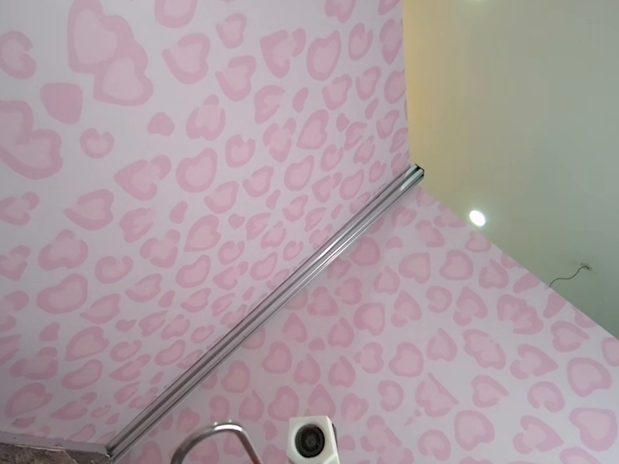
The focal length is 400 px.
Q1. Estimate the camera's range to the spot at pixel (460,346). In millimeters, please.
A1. 839

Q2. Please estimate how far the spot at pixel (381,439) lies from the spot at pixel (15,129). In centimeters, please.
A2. 76

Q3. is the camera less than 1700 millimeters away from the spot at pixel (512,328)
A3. Yes

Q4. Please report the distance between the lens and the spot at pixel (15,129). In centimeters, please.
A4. 43

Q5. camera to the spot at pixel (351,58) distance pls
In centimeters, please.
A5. 72

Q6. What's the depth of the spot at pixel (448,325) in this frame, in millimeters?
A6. 863

